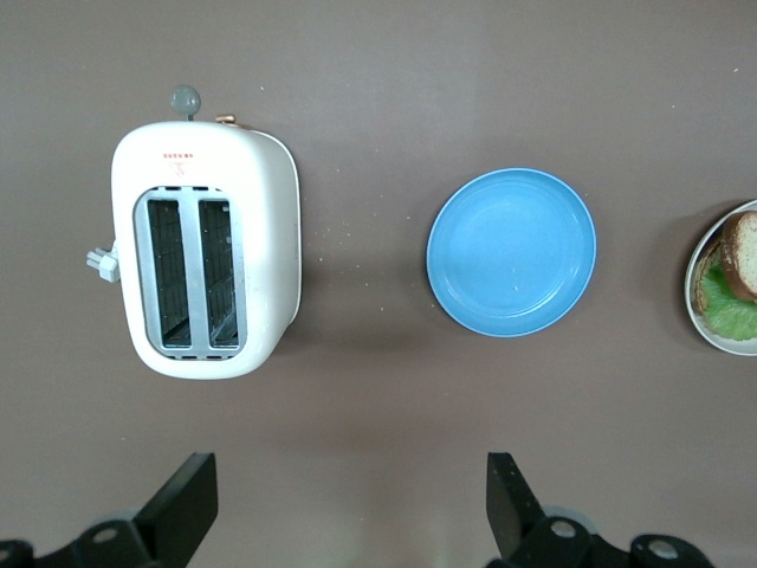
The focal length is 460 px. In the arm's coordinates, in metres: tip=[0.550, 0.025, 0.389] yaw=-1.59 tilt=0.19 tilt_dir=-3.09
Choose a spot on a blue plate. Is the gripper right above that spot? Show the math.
Blue plate: pixel (511, 255)
Spot straight below the gripper: (369, 250)
Offset right in the picture ≈ 0.170 m
Offset up in the picture ≈ -0.008 m
Picture right, in the arm's axes = (cos(yaw), sin(yaw)) = (cos(-1.59), sin(-1.59)) = (-0.019, -1.000)
Picture up, in the arm's axes = (-sin(yaw), cos(yaw)) = (1.000, -0.019)
Move = offset right × picture right + offset up × picture up = 0.170 × (-0.019, -1.000) + (-0.008) × (1.000, -0.019) = (-0.011, -0.170) m
Target = tip + move = (0.550, 0.025) + (-0.011, -0.170) = (0.539, -0.145) m
Length of the move = √((-0.011)² + (-0.170)²) = 0.170 m
Lined up (within 0.02 m)? 0.170 ≥ 0.02, so no
